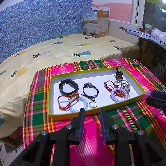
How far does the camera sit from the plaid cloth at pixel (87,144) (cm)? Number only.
14.0
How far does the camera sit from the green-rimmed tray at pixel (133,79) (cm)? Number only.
25.5
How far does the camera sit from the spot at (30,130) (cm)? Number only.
15.7
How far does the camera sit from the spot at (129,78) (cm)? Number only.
28.1
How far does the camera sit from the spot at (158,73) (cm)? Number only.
91.0
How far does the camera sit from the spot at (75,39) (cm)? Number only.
112.9
